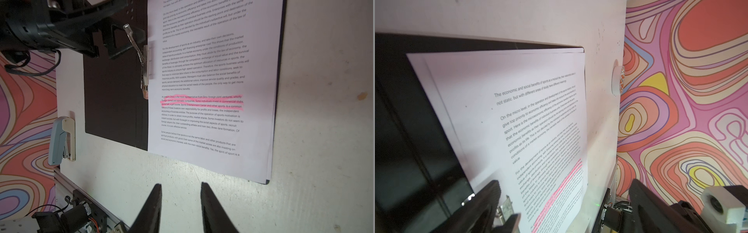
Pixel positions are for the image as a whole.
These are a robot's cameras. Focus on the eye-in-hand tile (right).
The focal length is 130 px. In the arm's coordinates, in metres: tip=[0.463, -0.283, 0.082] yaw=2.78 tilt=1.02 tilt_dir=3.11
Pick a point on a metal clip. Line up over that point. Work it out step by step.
Metal clip: pixel (507, 205)
Spot straight below the gripper: (508, 163)
Error right in the picture ≈ -0.005 m
Error up in the picture ≈ -0.041 m
Picture right, in the arm's axes = (cos(yaw), sin(yaw)) = (cos(2.78), sin(2.78)) = (-0.935, 0.354)
Picture up, in the arm's axes = (-sin(yaw), cos(yaw)) = (-0.354, -0.935)
Move = error right × picture right + error up × picture up = -0.005 × (-0.935, 0.354) + (-0.041) × (-0.354, -0.935) = (0.019, 0.037) m
New position = tip + move = (0.463, -0.283) + (0.019, 0.037) = (0.482, -0.246) m
Length of the move = √(0.019² + 0.037²) = 0.042 m
Lined up already (within 0.02 m)? 0.042 ≥ 0.02, so no
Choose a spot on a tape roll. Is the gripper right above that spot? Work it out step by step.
Tape roll: pixel (618, 78)
Spot straight below the gripper: (508, 163)
Error right in the picture ≈ 0.393 m
Error up in the picture ≈ 0.095 m
Picture right, in the arm's axes = (cos(yaw), sin(yaw)) = (cos(2.78), sin(2.78)) = (-0.935, 0.354)
Picture up, in the arm's axes = (-sin(yaw), cos(yaw)) = (-0.354, -0.935)
Move = error right × picture right + error up × picture up = 0.393 × (-0.935, 0.354) + 0.095 × (-0.354, -0.935) = (-0.401, 0.050) m
New position = tip + move = (0.463, -0.283) + (-0.401, 0.050) = (0.062, -0.233) m
Length of the move = √((-0.401)² + 0.050²) = 0.404 m
Lined up (within 0.02 m)? 0.404 ≥ 0.02, so no
